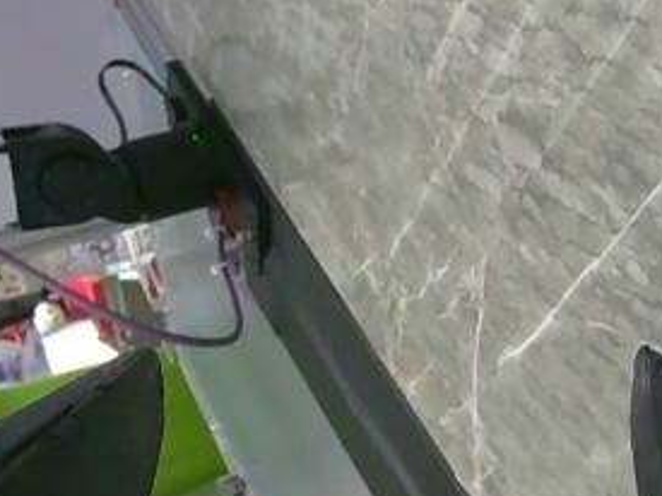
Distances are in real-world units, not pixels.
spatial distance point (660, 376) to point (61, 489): 7.9 cm
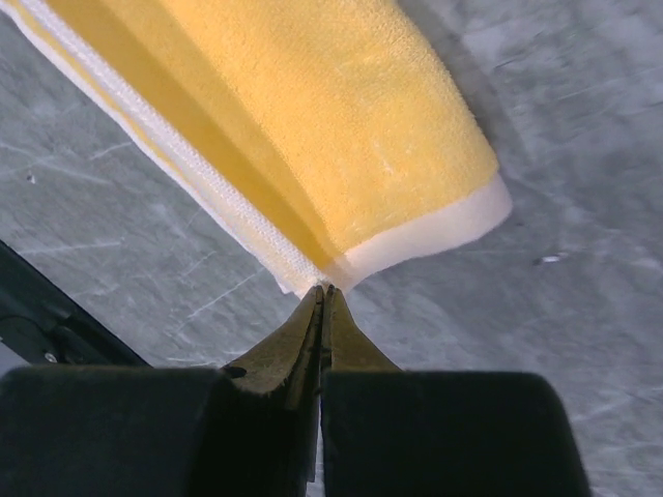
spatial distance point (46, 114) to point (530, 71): 20.8 cm
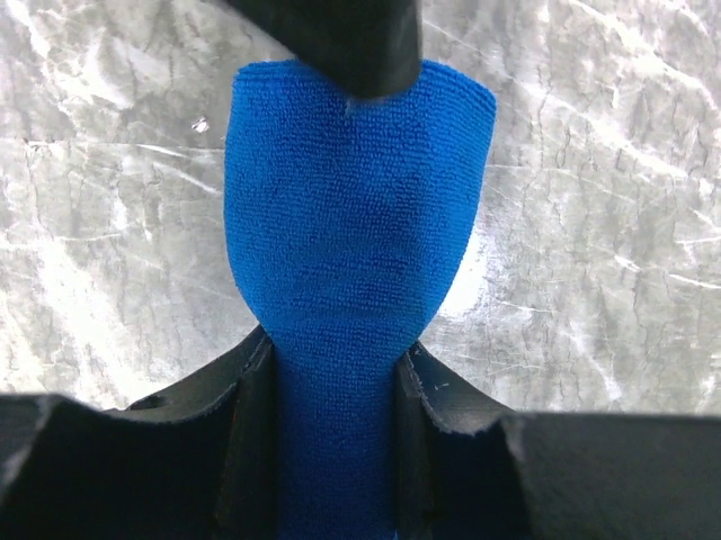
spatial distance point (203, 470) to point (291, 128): 6.8 cm
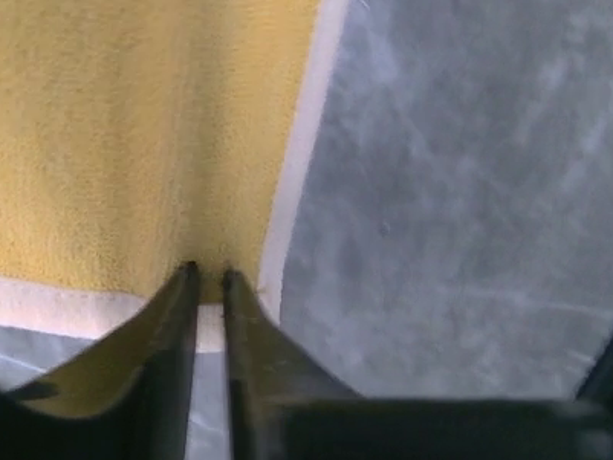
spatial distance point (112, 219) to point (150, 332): 4.8 cm
